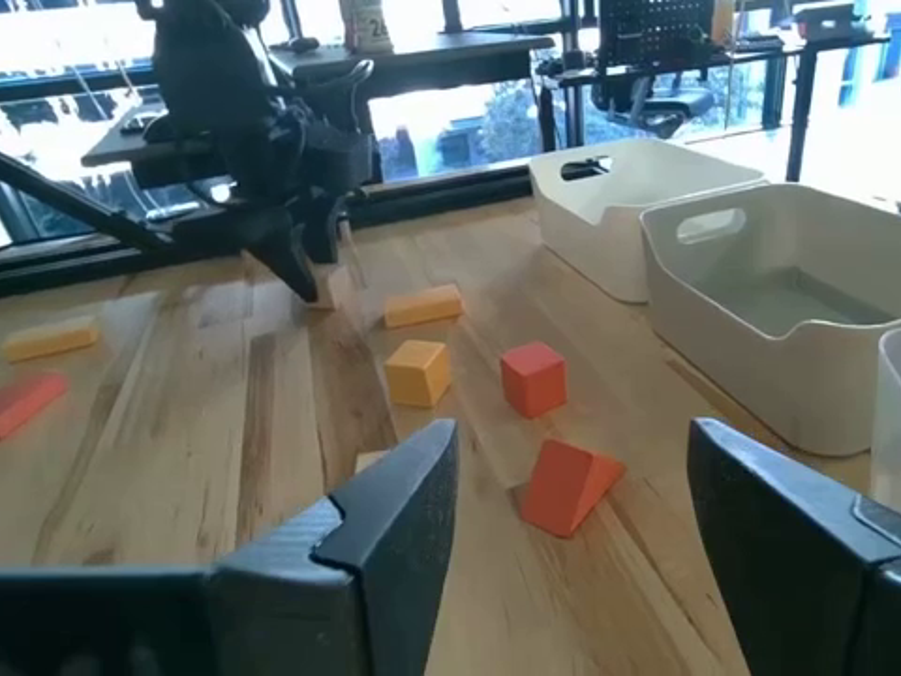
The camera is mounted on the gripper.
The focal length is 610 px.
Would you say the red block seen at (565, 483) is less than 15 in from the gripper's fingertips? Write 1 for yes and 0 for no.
1
